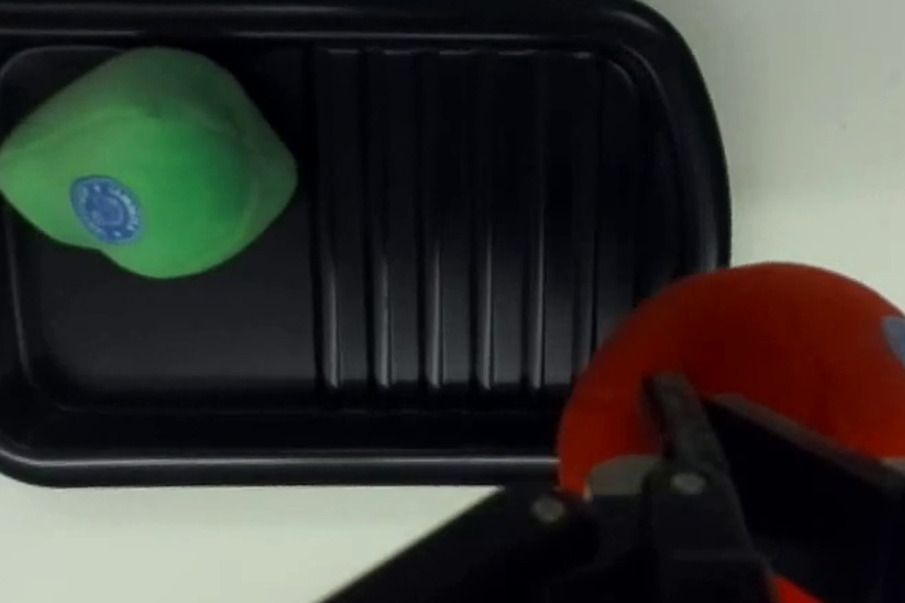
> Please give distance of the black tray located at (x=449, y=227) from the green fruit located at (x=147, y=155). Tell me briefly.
The distance is about 10.1 cm.
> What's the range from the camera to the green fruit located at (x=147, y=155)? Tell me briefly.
About 26.4 cm.
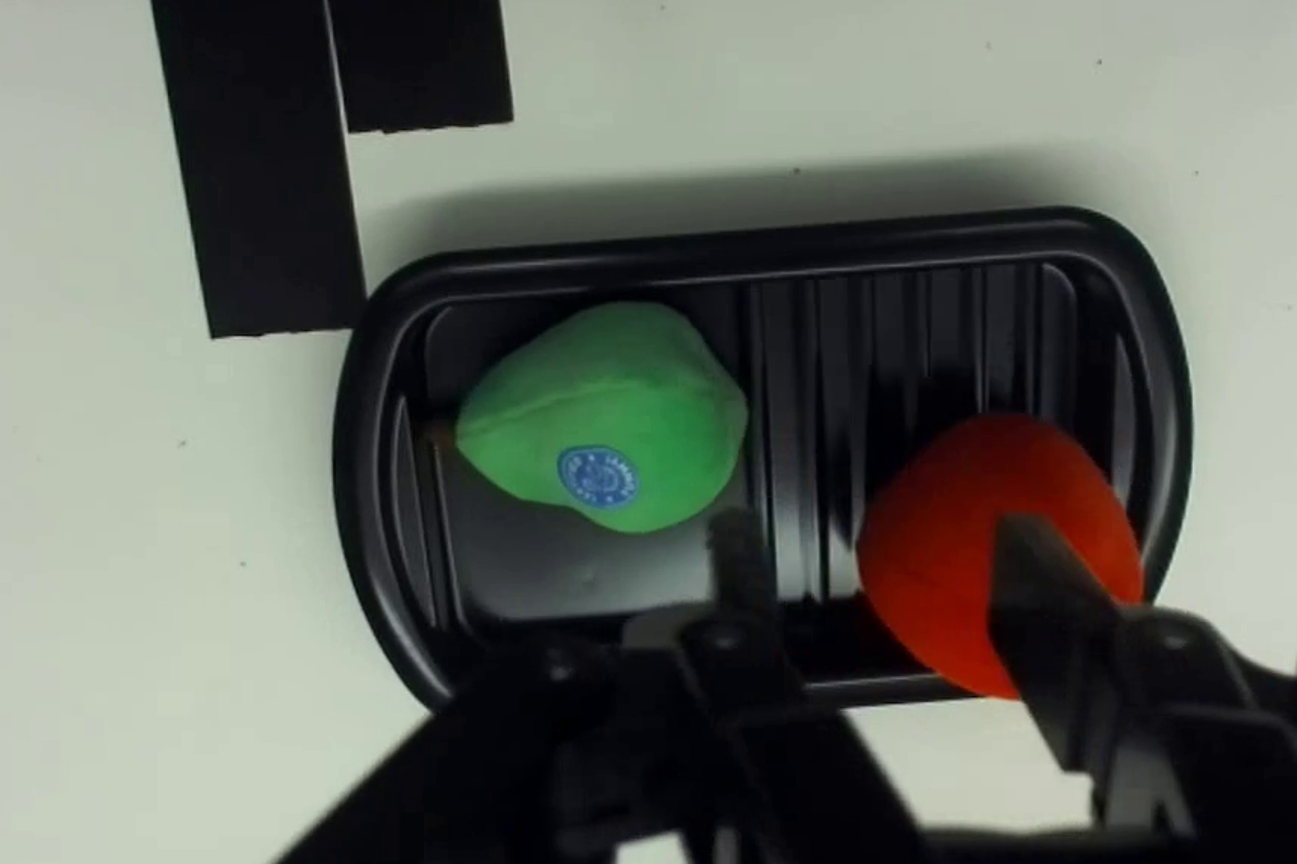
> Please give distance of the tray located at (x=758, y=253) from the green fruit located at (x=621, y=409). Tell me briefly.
The distance is about 6.5 cm.
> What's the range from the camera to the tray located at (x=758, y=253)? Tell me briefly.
About 31.6 cm.
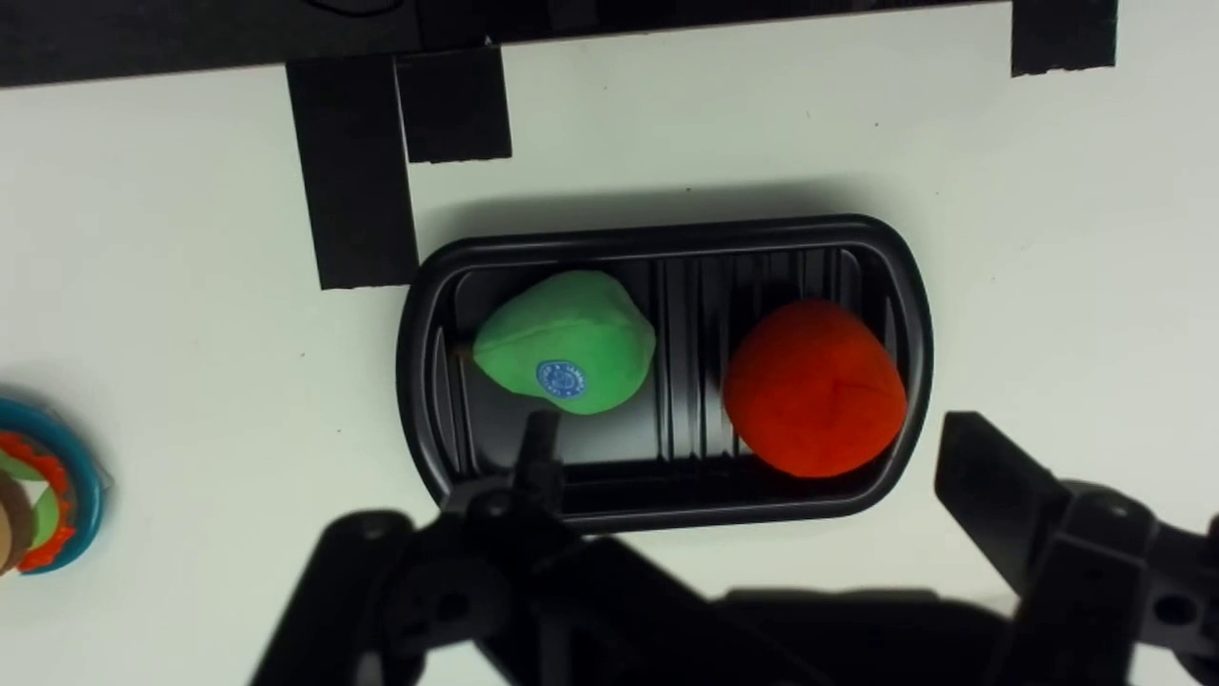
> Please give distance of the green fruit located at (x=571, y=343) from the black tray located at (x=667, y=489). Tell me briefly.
The distance is about 11.6 cm.
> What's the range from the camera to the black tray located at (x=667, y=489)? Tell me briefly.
About 36.8 cm.
